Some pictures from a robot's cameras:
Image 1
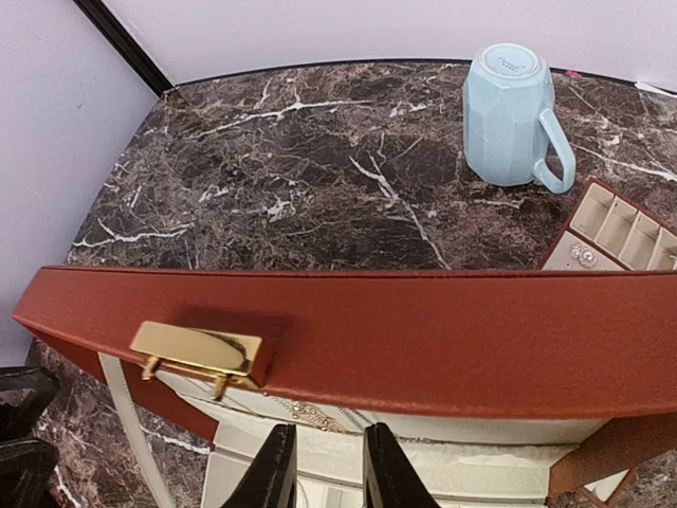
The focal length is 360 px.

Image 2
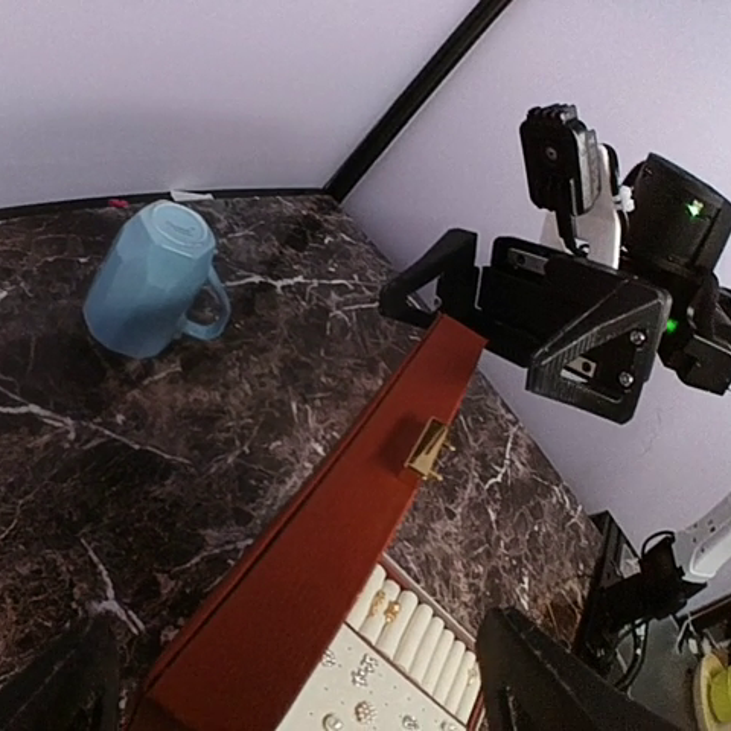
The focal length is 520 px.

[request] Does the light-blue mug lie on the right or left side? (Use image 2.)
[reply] Left.
